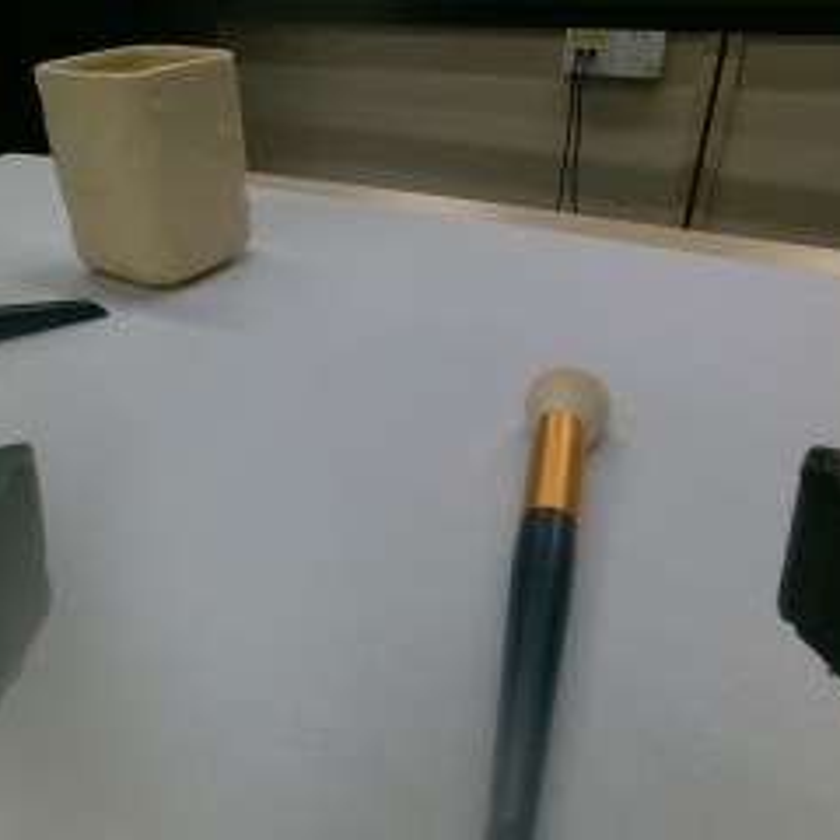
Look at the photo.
Q: Relative to the cup, does the dark handle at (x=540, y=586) belong to the background or the foreground of the shot?
A: The foreground
Q: Would turning the camera to the left make the cup drift toward the edge of the frame?
A: No
Q: Is it false or true that the dark handle lies on the side of the cup opposite the left?
A: True
Q: If each object's y is its pixel distance from the top edge of the image, which is nearer zero, the dark handle or the cup?
A: The cup
